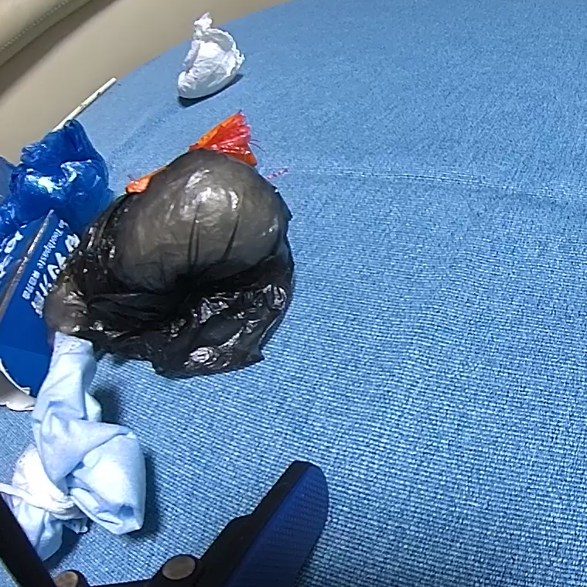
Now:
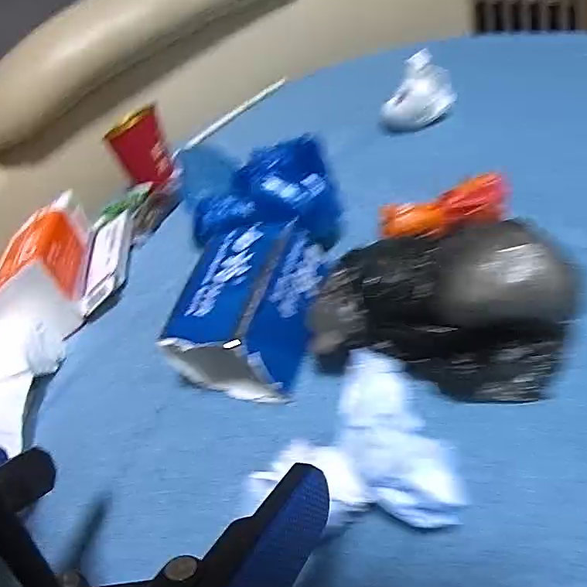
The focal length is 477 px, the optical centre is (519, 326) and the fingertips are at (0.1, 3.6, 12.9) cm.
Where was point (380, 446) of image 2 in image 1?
[51, 440]
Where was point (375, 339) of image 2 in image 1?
[91, 319]
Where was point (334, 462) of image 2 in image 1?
[36, 462]
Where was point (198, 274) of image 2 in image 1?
out of view
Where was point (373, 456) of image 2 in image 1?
[48, 452]
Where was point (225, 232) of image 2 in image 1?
[4, 237]
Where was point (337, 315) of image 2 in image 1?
[63, 301]
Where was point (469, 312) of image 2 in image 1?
[146, 268]
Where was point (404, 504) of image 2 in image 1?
[94, 507]
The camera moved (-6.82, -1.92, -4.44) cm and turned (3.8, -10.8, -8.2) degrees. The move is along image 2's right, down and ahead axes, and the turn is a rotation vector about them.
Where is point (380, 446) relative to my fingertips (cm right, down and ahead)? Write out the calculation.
Same point in image 1: (51, 440)
Lens distortion: too large to triangulate
Depth by eye ≈ 14.2 cm
Right of the camera ≈ -4.4 cm
Down from the camera ≈ 3.8 cm
From the fingertips = (right, down, depth) - fingertips = (-4.4, 3.8, 14.2) - (0.1, 3.6, 12.9) = (-4.5, 0.2, 1.3) cm
Between the fingers? maybe
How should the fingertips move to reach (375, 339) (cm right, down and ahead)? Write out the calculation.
Same point in image 1: (91, 319)
Lens distortion: too large to triangulate
Depth by eye ≈ 19.1 cm
Right of the camera ≈ -6.0 cm
Down from the camera ≈ 0.5 cm
From the fingertips = (right, down, depth) - fingertips = (-6.0, 0.5, 19.1) - (0.1, 3.6, 12.9) = (-6.1, -3.1, 6.2) cm
Between the fingers? no
